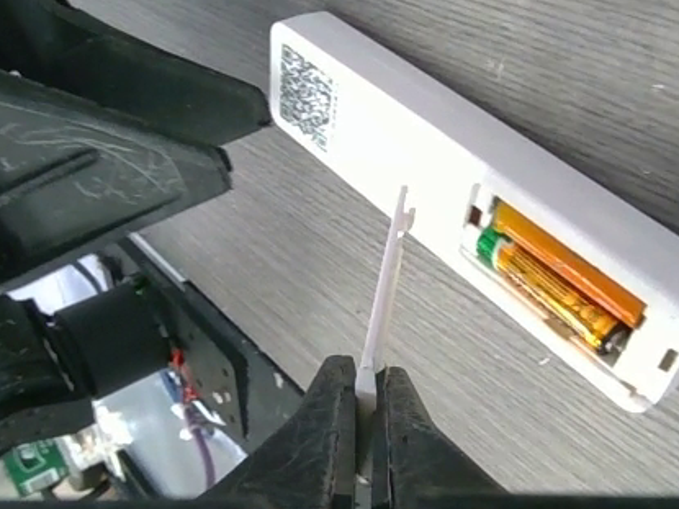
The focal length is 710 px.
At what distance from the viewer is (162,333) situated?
0.455 meters

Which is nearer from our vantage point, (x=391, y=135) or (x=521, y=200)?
(x=521, y=200)

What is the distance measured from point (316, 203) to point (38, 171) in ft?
0.348

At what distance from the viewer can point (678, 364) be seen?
144 millimetres

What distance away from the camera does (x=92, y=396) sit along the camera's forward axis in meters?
0.439

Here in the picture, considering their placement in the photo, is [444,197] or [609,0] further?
[444,197]

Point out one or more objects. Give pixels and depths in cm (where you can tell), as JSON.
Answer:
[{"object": "thin white battery cover", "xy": [386, 290]}, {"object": "batteries", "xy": [553, 277], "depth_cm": 16.2}, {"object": "remote control", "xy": [408, 166], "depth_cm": 18.9}]

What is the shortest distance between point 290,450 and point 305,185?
0.196 meters

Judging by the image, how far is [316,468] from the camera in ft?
0.278

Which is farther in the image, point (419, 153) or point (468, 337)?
point (468, 337)

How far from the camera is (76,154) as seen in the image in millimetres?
199

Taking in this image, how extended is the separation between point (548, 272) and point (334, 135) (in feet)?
0.260

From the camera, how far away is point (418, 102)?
0.185 meters

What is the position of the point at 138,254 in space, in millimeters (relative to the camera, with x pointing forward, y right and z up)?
(485, -134, -1)

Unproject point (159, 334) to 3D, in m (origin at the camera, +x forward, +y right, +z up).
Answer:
(0.455, -0.114, -0.051)

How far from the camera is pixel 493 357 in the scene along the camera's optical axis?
0.223 m

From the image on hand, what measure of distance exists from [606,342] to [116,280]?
0.424 meters

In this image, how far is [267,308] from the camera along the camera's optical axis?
0.356 meters
